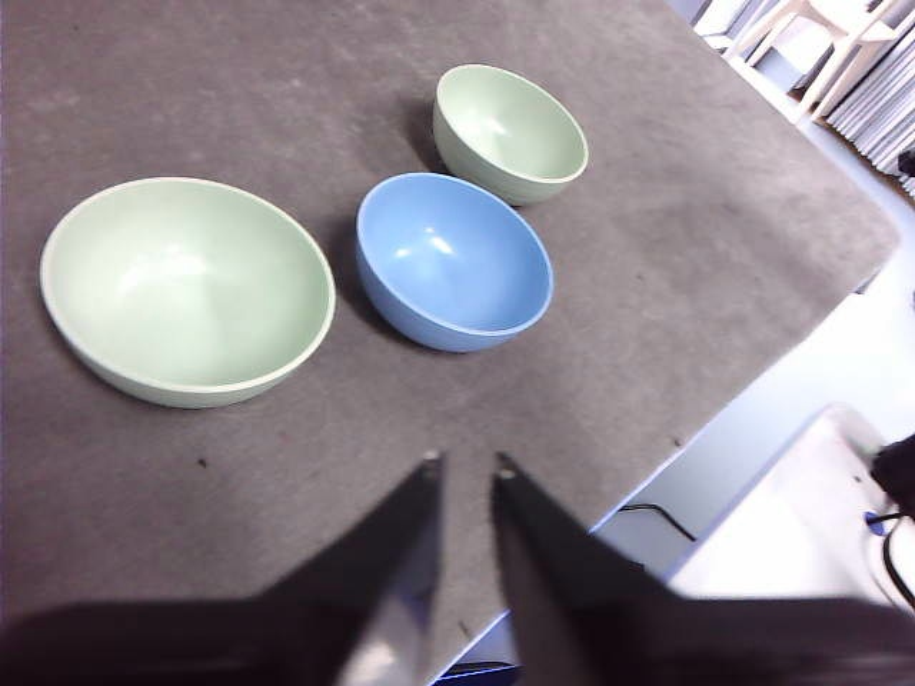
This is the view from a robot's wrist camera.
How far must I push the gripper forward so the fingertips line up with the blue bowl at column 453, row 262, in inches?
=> Roughly 14.0 inches.
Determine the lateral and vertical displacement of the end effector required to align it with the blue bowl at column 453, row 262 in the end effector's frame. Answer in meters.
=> Shift 0.010 meters to the left and 0.039 meters down.
